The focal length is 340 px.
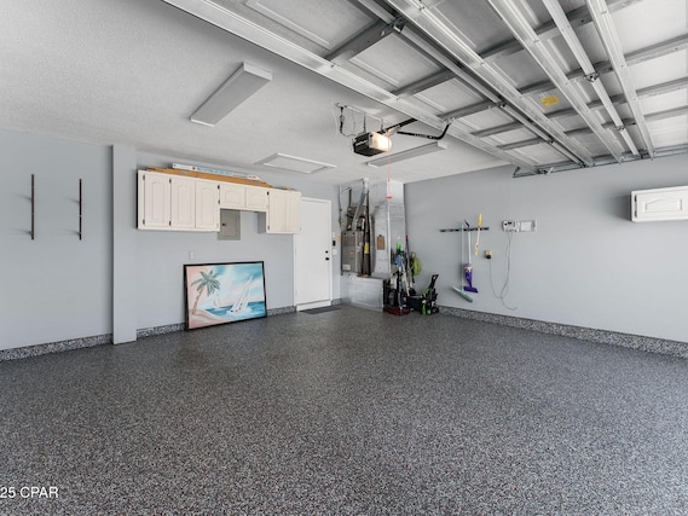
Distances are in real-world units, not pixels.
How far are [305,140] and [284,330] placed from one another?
292 cm

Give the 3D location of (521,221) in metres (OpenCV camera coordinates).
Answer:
(2.90, -0.59, 5.40)

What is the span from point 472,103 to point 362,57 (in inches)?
45.7

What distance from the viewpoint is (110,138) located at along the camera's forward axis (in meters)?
4.44

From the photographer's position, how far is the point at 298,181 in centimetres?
686

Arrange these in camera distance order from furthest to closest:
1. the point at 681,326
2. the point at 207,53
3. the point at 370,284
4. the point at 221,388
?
1. the point at 370,284
2. the point at 681,326
3. the point at 221,388
4. the point at 207,53

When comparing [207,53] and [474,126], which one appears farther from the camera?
[474,126]

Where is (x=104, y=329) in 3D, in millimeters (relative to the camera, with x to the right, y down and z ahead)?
(-3312, 991, 4875)

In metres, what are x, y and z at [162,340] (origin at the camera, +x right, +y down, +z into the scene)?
(-2.59, 1.18, 5.00)

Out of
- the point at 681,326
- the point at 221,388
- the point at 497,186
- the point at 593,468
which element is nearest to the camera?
the point at 593,468

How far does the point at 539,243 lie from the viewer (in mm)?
5218

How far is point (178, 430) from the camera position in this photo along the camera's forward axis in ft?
8.26

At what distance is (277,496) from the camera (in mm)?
1829

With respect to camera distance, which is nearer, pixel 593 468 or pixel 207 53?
pixel 593 468

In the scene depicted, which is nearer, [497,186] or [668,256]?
[668,256]

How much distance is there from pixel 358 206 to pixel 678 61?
18.2 ft

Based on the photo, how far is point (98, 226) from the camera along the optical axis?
15.7ft

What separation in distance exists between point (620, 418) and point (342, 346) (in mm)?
2961

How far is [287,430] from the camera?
2.48 m

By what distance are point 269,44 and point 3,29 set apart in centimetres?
170

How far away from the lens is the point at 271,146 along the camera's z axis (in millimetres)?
4648

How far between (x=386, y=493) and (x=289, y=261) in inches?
210

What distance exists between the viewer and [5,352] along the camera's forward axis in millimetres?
4217
